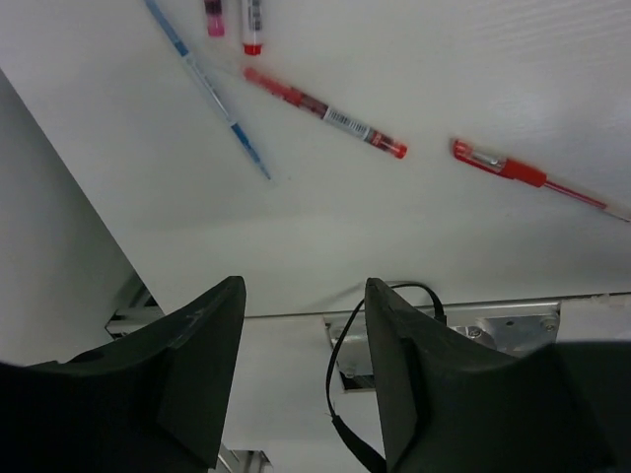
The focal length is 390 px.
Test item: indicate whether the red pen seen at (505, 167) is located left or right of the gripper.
Right
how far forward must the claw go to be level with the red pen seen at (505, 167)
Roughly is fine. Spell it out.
Eleven centimetres
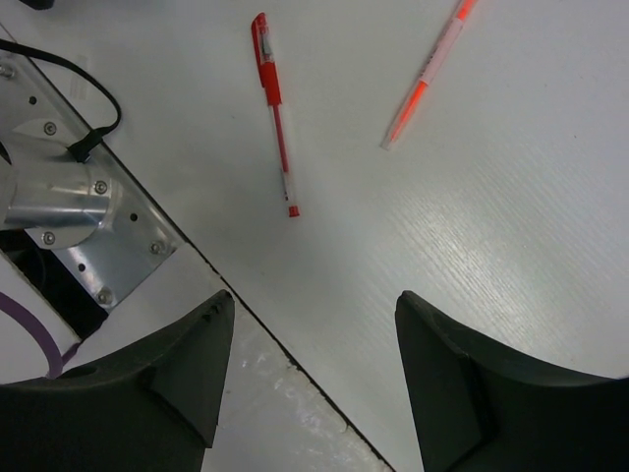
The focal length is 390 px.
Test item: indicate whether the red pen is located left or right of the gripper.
Left
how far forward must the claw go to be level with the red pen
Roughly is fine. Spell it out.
Twenty centimetres
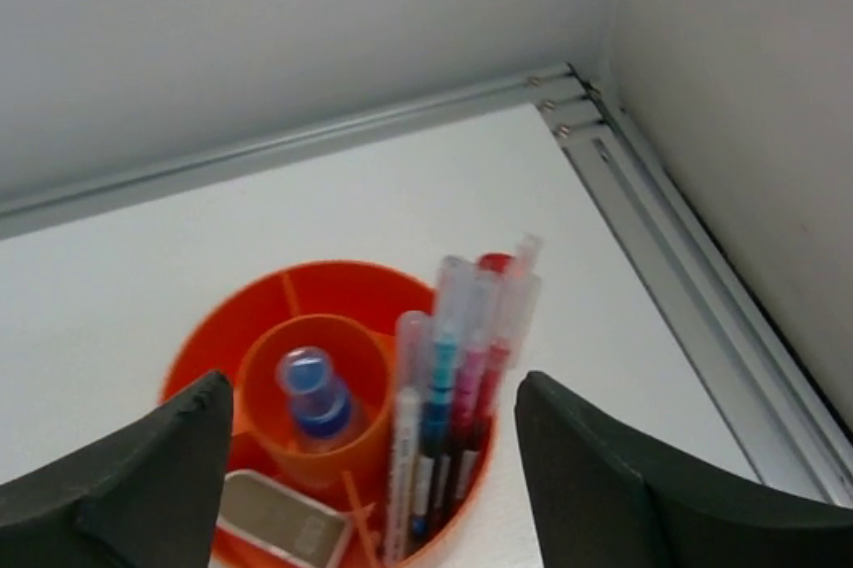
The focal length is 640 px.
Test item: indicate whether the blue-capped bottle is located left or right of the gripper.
Left
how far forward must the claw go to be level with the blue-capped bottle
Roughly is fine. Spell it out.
Four centimetres
